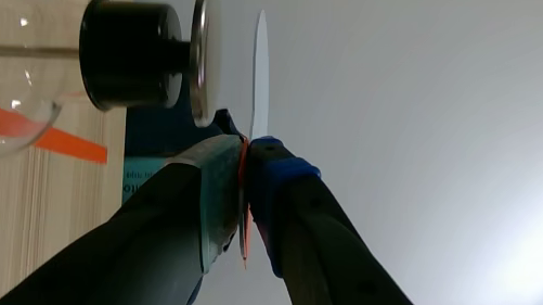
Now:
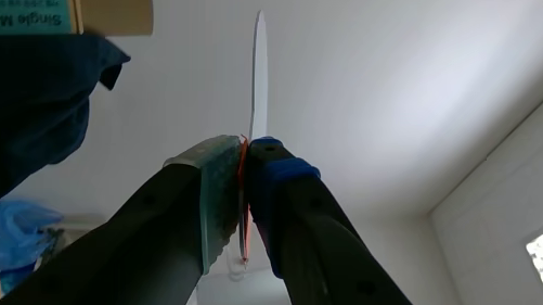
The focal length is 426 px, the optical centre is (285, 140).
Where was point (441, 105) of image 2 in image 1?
out of view
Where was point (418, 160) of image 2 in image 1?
out of view
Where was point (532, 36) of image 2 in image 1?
out of view
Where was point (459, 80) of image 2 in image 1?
out of view
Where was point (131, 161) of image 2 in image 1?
out of view
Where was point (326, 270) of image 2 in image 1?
on the gripper
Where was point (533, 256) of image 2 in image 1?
out of view
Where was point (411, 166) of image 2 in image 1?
out of view
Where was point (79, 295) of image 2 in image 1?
on the gripper
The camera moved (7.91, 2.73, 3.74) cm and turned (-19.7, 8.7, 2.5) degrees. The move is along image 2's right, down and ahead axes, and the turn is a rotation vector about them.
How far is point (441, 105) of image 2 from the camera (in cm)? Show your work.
Same point in image 1: out of view, so can't triangulate
Depth ≈ 166.7 cm
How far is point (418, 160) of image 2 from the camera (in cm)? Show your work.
Same point in image 1: out of view, so can't triangulate
Depth ≈ 204.1 cm
